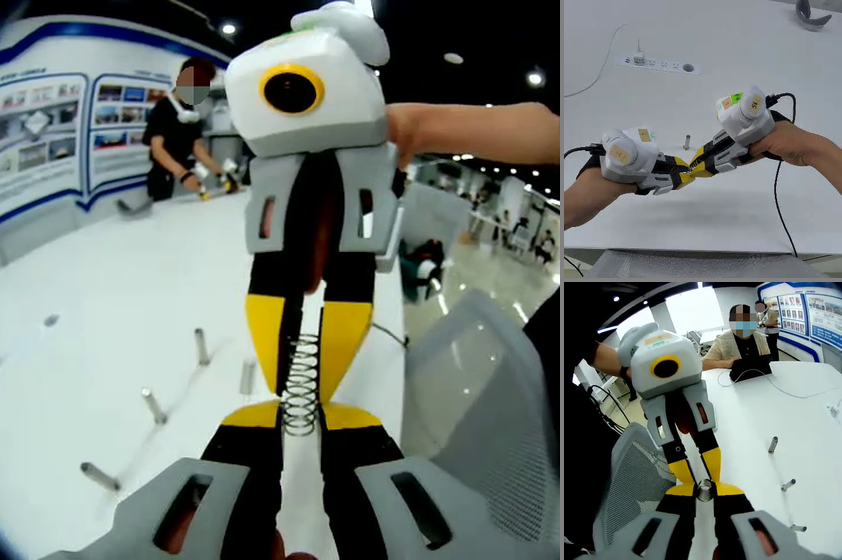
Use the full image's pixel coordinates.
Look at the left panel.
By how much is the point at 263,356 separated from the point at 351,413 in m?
0.046

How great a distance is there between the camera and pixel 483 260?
331.8 cm

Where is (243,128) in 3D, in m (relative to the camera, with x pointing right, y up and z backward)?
(-0.019, 0.075, -0.105)

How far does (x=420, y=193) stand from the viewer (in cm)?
118.5

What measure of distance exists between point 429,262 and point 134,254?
106.6cm

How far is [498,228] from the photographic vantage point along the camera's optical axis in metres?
3.717

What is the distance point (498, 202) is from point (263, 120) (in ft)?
20.820

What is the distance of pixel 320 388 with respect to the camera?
0.098 metres

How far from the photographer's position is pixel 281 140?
111 millimetres

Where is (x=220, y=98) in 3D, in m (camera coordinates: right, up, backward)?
(-0.810, 2.336, -2.508)

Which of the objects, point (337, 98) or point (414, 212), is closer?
point (337, 98)

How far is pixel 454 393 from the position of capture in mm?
234

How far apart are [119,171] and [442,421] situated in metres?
2.644

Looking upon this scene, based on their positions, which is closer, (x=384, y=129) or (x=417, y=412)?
(x=384, y=129)

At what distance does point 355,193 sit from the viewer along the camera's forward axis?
4.24 inches

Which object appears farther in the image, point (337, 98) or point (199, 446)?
point (199, 446)

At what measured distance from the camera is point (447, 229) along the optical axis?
41.51 inches

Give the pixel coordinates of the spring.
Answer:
[300,392]
